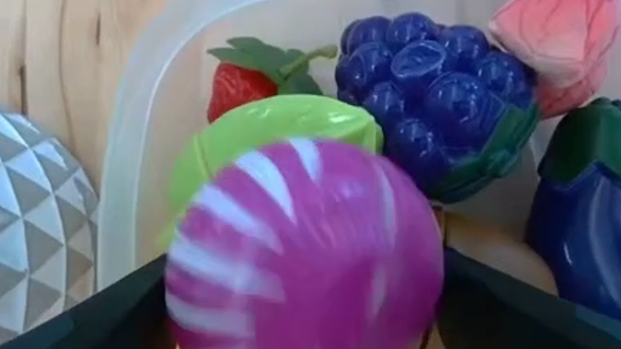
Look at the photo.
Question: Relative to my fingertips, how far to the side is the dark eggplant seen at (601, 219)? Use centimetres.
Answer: Right 8.0 centimetres

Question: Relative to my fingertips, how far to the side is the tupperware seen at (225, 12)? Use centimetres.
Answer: Left 2.4 centimetres

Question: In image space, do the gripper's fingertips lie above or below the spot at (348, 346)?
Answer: Above

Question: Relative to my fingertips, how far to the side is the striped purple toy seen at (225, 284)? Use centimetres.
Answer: Left 1.6 centimetres

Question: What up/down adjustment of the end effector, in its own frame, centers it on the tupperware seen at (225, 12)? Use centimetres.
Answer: Up 5.8 centimetres

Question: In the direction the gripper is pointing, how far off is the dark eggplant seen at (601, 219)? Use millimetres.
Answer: 15 millimetres

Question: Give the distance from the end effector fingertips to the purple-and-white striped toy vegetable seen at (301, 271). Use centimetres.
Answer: 3.4 centimetres

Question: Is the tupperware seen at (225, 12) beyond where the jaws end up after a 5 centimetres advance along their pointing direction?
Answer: Yes

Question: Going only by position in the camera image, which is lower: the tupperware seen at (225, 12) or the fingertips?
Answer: The fingertips

